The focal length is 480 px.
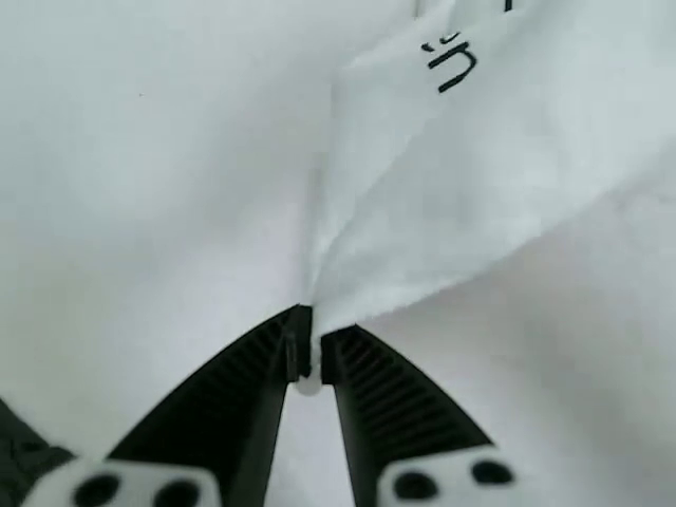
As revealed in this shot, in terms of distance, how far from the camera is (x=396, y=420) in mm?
92

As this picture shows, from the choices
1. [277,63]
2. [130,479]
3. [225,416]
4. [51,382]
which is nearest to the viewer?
[130,479]

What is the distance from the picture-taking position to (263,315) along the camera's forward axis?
0.268 m

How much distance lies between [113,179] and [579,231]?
24.7 centimetres

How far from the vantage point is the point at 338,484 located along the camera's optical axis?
0.281m

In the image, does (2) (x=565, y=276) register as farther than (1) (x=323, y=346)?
Yes

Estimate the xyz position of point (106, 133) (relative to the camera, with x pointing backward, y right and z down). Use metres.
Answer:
(-0.260, -0.126, -0.065)

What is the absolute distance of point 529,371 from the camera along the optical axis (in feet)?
0.835

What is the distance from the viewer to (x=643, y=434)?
25.3 centimetres

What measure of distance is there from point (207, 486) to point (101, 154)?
23.7cm

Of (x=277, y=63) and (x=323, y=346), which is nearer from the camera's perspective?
(x=323, y=346)

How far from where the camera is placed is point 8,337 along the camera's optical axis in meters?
0.293

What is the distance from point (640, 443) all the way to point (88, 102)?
34.7 centimetres

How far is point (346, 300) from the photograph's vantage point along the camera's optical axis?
5.54 inches

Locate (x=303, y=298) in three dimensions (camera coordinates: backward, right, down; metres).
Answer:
(-0.263, -0.019, 0.025)

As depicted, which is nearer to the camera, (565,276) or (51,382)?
(565,276)

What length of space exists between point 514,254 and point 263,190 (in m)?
0.135

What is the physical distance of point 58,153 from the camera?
0.874 ft

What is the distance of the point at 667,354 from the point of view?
9.59 inches

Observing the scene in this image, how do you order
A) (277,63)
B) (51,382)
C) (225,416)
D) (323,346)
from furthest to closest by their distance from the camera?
(51,382), (277,63), (323,346), (225,416)

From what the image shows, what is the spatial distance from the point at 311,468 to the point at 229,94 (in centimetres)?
21.5

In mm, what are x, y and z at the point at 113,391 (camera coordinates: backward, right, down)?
(-290, -136, 84)

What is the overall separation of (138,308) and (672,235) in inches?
11.19
